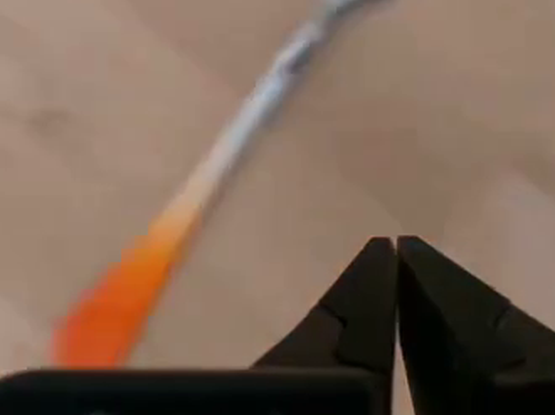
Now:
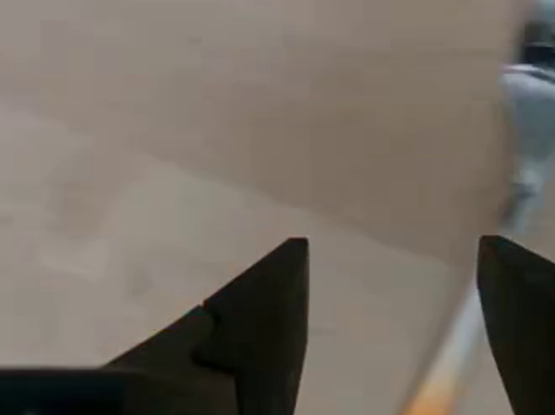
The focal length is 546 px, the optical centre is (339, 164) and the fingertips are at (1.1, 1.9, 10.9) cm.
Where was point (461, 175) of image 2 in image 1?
[273, 1]
